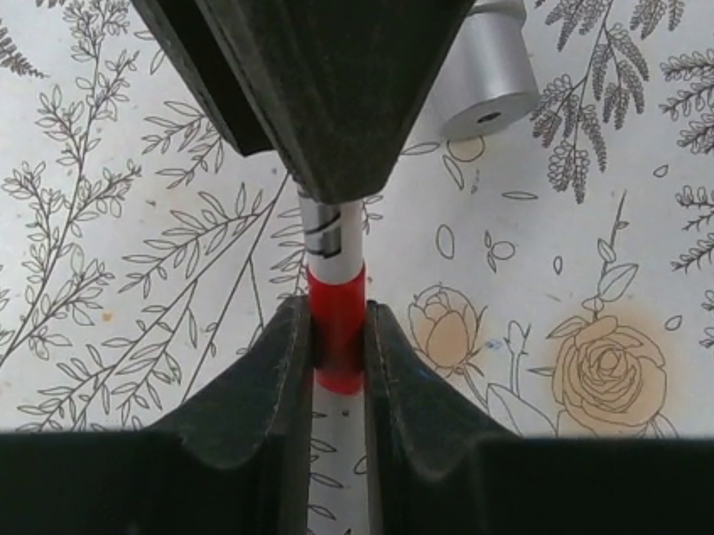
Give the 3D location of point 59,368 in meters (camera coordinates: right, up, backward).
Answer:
(-0.071, -0.024, -0.157)

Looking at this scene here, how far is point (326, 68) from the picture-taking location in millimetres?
68

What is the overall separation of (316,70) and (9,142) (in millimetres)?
133

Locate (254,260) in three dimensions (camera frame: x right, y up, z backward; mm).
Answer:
(-25, 2, -161)

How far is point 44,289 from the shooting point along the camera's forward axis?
16.1 centimetres

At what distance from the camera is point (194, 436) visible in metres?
0.074

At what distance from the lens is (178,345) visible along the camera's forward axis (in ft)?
0.518

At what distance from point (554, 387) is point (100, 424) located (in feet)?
0.348

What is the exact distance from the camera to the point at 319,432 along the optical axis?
6.05 inches

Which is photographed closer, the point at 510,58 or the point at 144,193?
the point at 510,58

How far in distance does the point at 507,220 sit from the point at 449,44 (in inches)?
3.43

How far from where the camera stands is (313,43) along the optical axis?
64 millimetres

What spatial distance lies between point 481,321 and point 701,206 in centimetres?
6.2

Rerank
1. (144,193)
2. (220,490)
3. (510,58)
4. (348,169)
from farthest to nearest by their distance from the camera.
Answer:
(144,193)
(510,58)
(348,169)
(220,490)

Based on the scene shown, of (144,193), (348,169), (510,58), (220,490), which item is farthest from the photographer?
(144,193)

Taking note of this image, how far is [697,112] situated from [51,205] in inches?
6.51

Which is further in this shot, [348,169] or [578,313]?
[578,313]

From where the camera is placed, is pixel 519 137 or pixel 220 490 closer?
pixel 220 490

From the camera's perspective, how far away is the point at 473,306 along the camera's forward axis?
0.520 feet

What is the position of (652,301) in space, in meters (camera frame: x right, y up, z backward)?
(0.070, -0.008, -0.158)

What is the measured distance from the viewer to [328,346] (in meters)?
0.137

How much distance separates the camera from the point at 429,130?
16.7 cm
